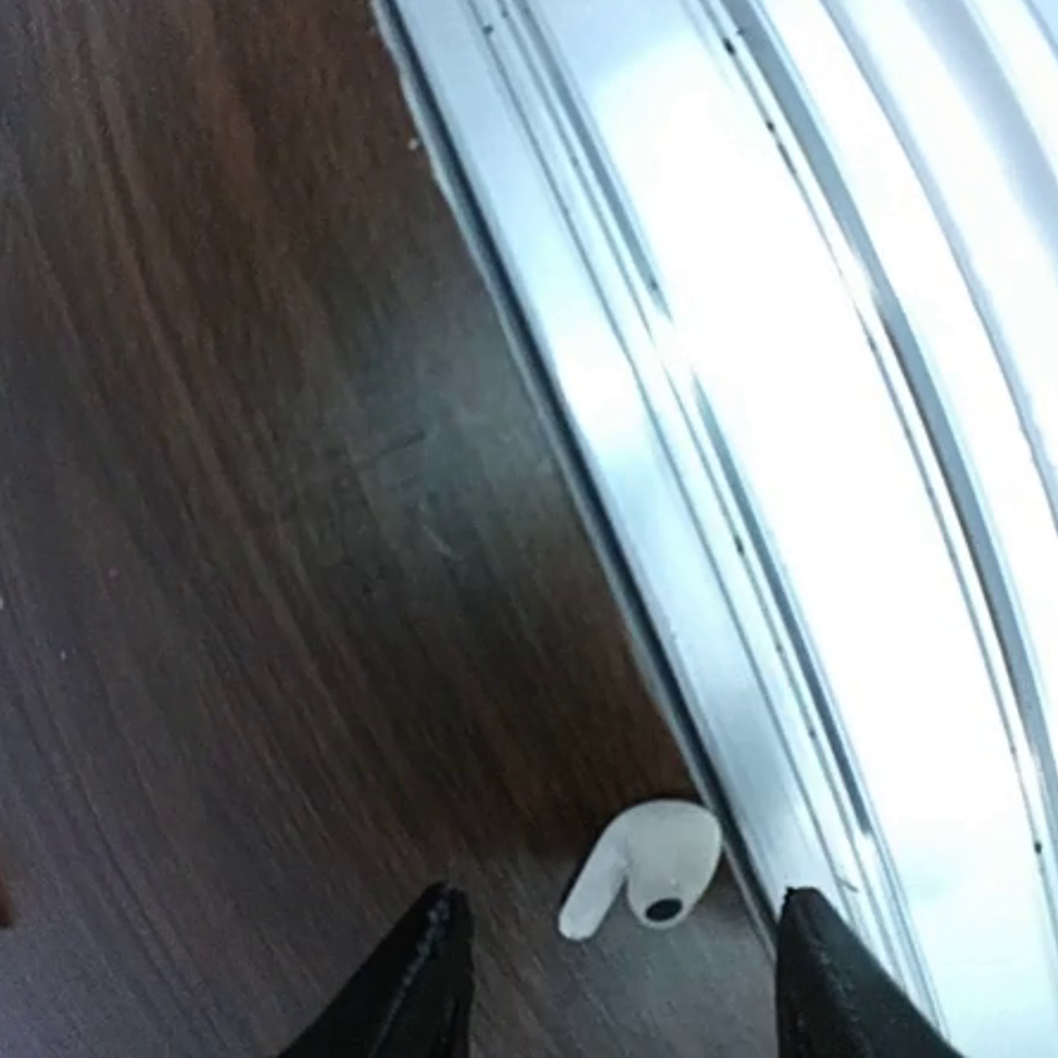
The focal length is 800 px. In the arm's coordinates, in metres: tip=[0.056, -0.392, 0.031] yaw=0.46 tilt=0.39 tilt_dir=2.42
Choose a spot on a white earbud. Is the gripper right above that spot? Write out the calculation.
White earbud: pixel (659, 849)
Going straight down, the gripper lands at: (644, 854)
Offset right in the image: about 0.002 m
Offset up in the image: about 0.001 m
Image right, in the arm's axes = (cos(yaw), sin(yaw)) = (cos(0.46), sin(0.46)) = (0.896, 0.444)
Image up, in the arm's axes = (-sin(yaw), cos(yaw)) = (-0.444, 0.896)
Move = offset right * image right + offset up * image up = 0.002 * (0.896, 0.444) + 0.001 * (-0.444, 0.896) = (0.001, 0.002) m
Goal = tip + move = (0.056, -0.392) + (0.001, 0.002) = (0.057, -0.390) m
Length of the move = sqrt(0.001^2 + 0.002^2) = 0.002 m
Lined up (within 0.02 m)? 0.002 < 0.02, so yes
